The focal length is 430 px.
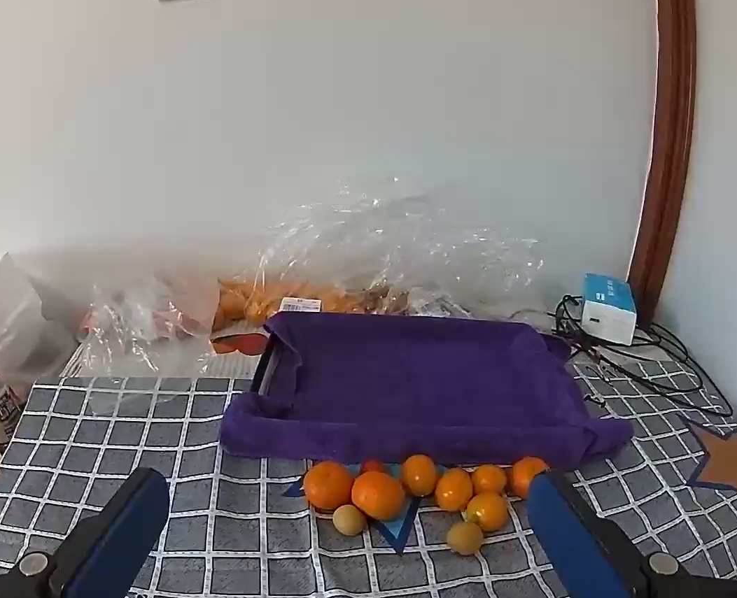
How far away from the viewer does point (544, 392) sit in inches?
17.57

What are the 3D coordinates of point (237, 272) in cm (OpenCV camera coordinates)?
(-19.2, -4.1, 61.4)

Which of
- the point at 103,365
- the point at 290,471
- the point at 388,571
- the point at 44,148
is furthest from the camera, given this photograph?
the point at 44,148

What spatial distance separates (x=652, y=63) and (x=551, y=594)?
830 mm

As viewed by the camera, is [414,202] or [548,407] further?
[414,202]

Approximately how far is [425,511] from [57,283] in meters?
0.690

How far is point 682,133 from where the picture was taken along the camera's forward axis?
0.573m

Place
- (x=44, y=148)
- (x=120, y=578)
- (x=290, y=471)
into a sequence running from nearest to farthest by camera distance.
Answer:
1. (x=120, y=578)
2. (x=290, y=471)
3. (x=44, y=148)

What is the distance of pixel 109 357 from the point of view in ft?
1.429

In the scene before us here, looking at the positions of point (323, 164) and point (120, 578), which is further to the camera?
point (323, 164)

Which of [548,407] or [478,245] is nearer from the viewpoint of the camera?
[548,407]

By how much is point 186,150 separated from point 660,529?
737 mm

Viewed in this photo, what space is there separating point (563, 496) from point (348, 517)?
0.248 meters

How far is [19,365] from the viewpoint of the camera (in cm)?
48.9

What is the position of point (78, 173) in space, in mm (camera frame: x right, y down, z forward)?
(-452, -215, 551)

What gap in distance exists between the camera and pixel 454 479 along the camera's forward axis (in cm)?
32.3

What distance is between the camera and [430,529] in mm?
303

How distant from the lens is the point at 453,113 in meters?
0.596

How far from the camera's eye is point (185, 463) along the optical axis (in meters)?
0.345

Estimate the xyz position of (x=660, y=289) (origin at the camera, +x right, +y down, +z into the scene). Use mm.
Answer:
(560, -34, 691)

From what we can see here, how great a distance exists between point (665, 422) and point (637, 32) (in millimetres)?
656

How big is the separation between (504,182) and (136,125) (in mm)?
571

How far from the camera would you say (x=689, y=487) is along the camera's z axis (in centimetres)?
32.0
